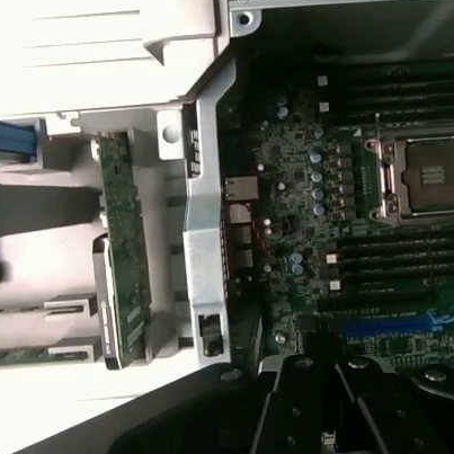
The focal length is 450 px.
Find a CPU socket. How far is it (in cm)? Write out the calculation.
Location: (432, 167)
Opposite edges: (427, 129), (433, 222)
Apparent span = sqrt((433 - 427)^2 + (222 - 129)^2) = 93 px
Actual span: about 7.5 cm
Distance from the camera = focal length * actual span / apparent span = 450 * 7.5 / 93 = 36.3 cm
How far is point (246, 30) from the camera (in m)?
0.207
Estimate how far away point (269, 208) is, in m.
0.354
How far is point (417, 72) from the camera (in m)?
0.354
